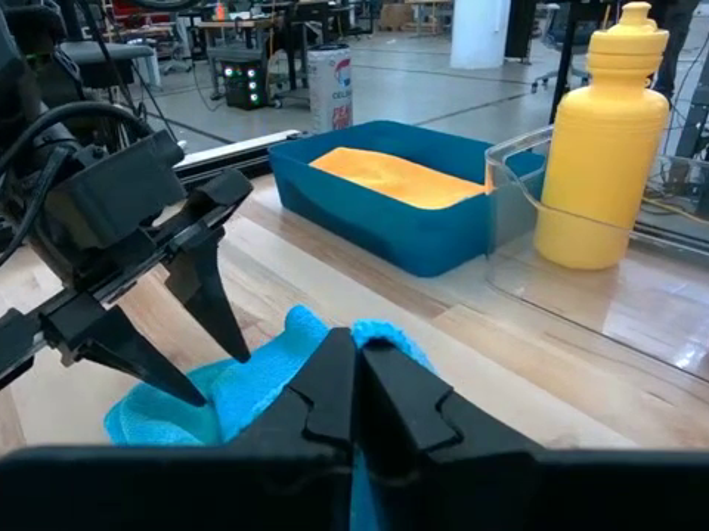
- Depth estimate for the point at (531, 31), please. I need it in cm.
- 552.4 centimeters
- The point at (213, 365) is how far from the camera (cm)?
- 31.0 centimeters
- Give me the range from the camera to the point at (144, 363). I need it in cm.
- 23.7 centimeters
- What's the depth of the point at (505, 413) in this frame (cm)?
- 28.5 centimeters
